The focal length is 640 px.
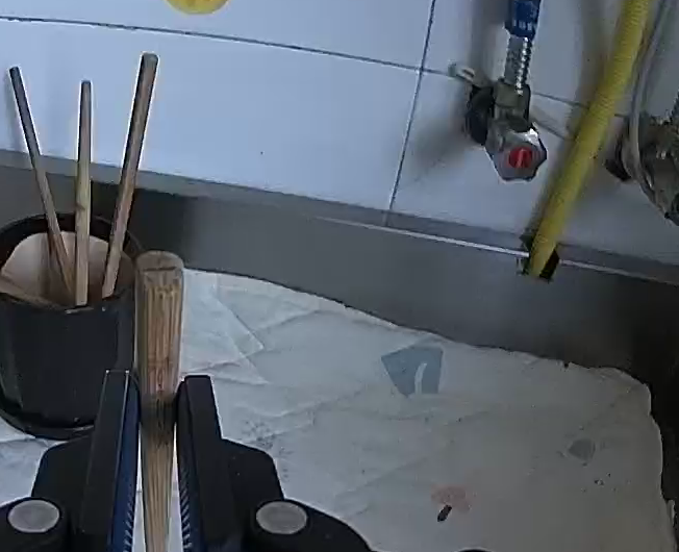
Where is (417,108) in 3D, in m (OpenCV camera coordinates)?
(0.057, -0.113, 0.434)

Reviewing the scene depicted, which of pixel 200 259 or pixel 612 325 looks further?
pixel 612 325

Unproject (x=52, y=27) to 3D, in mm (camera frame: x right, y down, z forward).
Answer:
(-196, -177, 393)

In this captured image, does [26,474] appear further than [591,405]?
No

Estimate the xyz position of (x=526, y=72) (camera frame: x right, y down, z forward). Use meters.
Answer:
(0.125, -0.123, 0.382)

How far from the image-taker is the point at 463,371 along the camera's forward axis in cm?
47.8

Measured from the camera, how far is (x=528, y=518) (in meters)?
0.40

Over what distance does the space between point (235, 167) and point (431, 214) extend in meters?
0.15

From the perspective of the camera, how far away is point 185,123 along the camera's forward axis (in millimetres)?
438

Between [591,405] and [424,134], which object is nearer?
[424,134]

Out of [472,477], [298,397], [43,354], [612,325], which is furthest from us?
[612,325]

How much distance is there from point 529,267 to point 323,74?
8.28 inches

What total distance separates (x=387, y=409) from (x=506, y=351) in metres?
0.11

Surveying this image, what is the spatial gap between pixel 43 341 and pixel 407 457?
25.2 cm

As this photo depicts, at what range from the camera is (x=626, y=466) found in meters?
0.44

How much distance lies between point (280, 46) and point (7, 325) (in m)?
0.25

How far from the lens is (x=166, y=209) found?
448 millimetres

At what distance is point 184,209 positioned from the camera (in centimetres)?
44.7

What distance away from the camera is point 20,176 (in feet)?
1.41

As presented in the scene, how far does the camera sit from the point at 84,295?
1.282 ft

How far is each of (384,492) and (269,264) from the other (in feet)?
0.61

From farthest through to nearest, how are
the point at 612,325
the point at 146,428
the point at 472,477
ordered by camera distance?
the point at 612,325
the point at 472,477
the point at 146,428

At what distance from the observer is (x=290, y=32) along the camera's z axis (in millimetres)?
403
